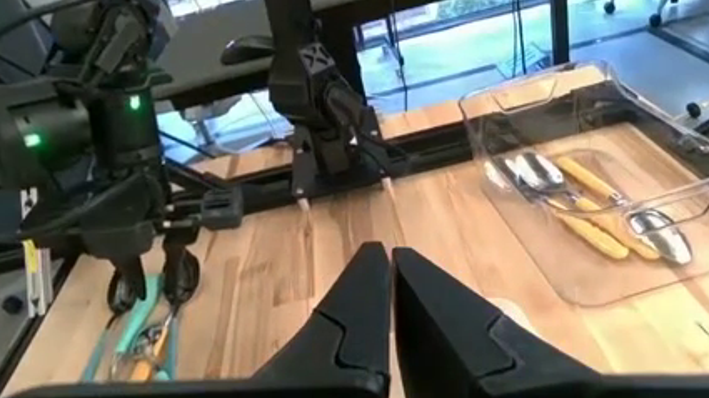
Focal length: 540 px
From the viewpoint of this photo, the spot at pixel x=653, y=59 is 2.70 m away.
Comparing the spot at pixel x=226, y=125 and the spot at pixel x=204, y=225, the smaller distance from the camera belongs to the spot at pixel x=204, y=225.
Measured from the camera, the spot at pixel x=115, y=187 is 0.43 m away.
Measured from the camera, the farther of the spot at pixel x=187, y=55 and the spot at pixel x=170, y=378 is the spot at pixel x=187, y=55.
From the viewpoint of this photo, the spot at pixel x=446, y=52 is 3.25 m away.
